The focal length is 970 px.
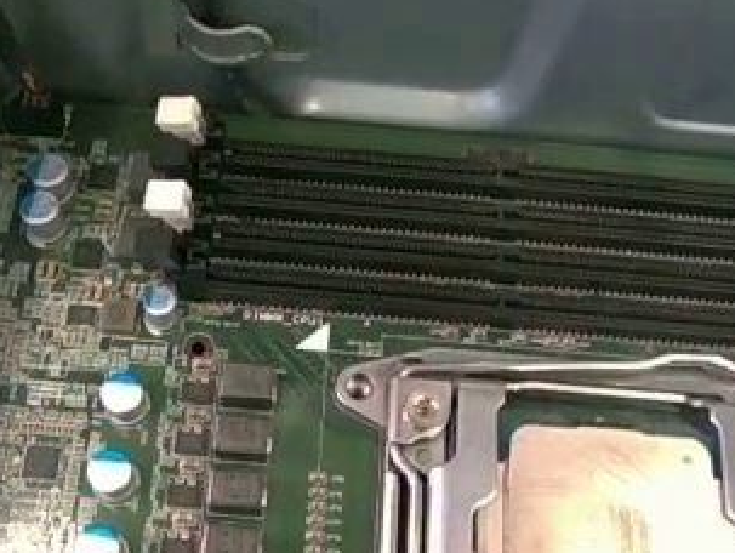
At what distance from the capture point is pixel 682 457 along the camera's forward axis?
7.17 inches

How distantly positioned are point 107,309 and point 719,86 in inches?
5.25

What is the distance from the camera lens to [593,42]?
19.5 cm

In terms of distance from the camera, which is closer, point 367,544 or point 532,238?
point 367,544

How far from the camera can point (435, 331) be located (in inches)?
7.74

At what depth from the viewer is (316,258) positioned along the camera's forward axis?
0.198 m

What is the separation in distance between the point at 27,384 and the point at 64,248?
0.099ft

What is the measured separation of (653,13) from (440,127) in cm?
5.2

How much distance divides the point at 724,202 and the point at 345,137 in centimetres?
8.3

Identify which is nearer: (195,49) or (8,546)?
(8,546)

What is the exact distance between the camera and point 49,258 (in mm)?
195

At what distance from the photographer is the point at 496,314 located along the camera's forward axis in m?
0.198

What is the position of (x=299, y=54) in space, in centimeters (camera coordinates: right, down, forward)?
(-1.5, -4.7, 20.5)

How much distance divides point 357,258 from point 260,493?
53 millimetres

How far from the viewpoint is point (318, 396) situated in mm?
188

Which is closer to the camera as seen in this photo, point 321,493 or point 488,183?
point 321,493

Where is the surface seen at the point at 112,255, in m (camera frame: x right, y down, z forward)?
(-0.053, -0.004, 0.196)

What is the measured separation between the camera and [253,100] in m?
0.215

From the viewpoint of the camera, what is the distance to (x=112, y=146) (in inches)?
8.18

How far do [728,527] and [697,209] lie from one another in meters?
0.070

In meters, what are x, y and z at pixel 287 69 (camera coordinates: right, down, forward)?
(-0.018, -0.045, 0.208)
